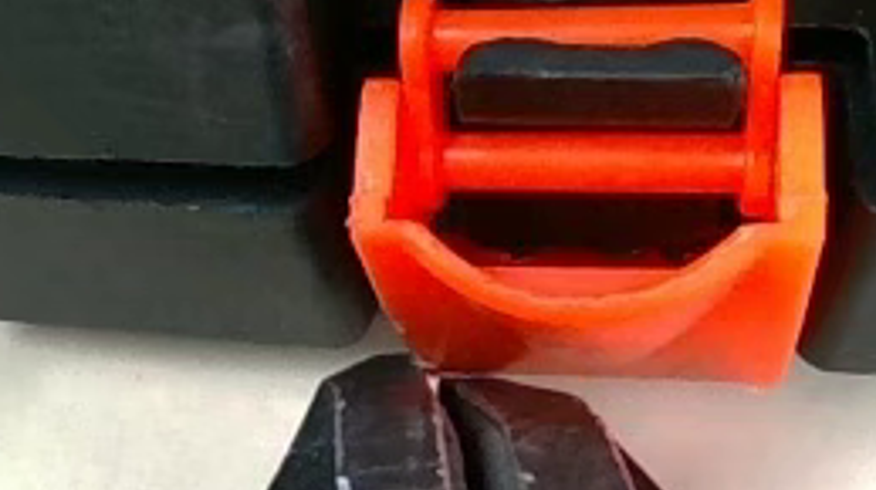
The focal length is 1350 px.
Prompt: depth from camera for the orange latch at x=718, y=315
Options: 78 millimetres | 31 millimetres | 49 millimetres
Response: 78 millimetres

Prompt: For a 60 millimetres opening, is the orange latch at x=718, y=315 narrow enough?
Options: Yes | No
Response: Yes

